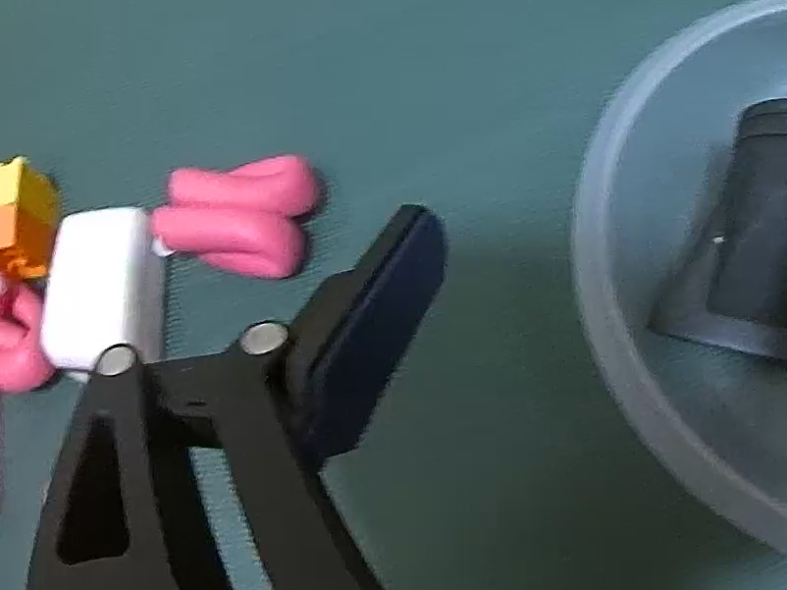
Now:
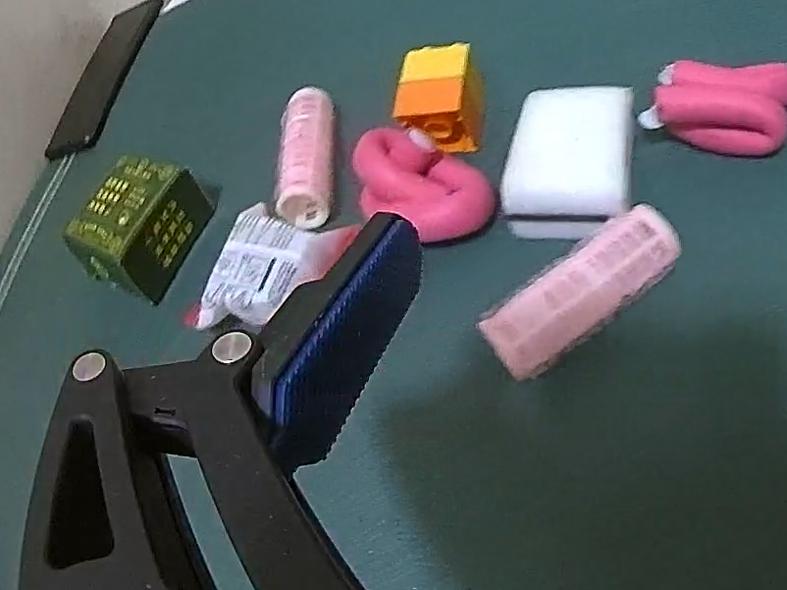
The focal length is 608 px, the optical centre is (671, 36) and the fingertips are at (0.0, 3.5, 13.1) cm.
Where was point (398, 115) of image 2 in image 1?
out of view
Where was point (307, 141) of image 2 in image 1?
out of view
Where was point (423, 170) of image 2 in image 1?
[4, 312]
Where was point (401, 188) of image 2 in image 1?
out of view
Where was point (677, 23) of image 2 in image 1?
[249, 86]
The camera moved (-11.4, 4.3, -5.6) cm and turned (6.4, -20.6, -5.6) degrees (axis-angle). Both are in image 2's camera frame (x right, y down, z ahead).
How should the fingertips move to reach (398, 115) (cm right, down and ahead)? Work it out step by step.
In image 1: out of view, so can't triangulate
Estimated depth ~ 24.2 cm
Right of the camera ~ -11.8 cm
Down from the camera ~ 3.4 cm
Offset = (right, down, depth) - fingertips = (-11.8, 3.4, 24.2) - (0.0, 3.5, 13.1) = (-11.8, -0.1, 11.1) cm
Would closing now pinch that exact spot? no
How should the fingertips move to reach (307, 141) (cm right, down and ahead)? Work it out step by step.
In image 1: out of view, so can't triangulate
Estimated depth ~ 23.8 cm
Right of the camera ~ -16.6 cm
Down from the camera ~ 4.8 cm
Offset = (right, down, depth) - fingertips = (-16.6, 4.8, 23.8) - (0.0, 3.5, 13.1) = (-16.6, 1.3, 10.7) cm
Would closing now pinch that exact spot? no
